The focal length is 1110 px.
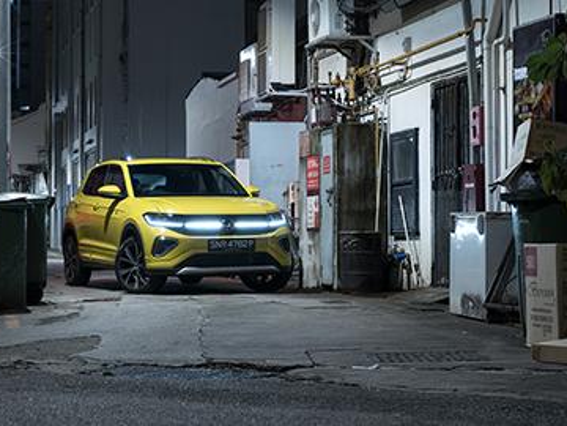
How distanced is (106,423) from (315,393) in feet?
4.67

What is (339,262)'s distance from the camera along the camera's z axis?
47.8ft

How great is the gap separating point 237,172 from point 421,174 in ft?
26.2

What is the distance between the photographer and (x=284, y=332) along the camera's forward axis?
9.29 meters

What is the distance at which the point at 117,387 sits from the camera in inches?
245

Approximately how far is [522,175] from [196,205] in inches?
215

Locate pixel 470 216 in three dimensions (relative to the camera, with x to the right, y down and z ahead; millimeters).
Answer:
(1780, 38, 10719)

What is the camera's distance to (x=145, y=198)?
13.9 m

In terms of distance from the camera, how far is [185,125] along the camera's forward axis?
34497 millimetres

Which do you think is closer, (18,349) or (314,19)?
(18,349)

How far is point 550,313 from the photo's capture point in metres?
8.07

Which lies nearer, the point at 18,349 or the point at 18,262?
the point at 18,349

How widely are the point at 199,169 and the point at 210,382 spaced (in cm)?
855

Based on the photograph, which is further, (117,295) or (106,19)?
(106,19)

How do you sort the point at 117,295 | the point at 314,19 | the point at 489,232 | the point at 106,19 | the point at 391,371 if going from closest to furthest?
the point at 391,371 < the point at 489,232 < the point at 117,295 < the point at 314,19 < the point at 106,19

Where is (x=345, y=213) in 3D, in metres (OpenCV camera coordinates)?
(0.84, 0.01, 15.03)

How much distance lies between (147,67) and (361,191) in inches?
788

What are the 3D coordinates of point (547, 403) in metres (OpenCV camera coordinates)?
(1.34, 0.97, 5.73)

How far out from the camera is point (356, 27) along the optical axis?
16.4 metres

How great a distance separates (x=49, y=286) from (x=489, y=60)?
271 inches

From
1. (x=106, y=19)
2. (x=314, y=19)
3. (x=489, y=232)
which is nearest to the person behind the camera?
(x=489, y=232)

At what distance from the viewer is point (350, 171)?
15195 mm

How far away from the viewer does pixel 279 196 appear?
21370 millimetres
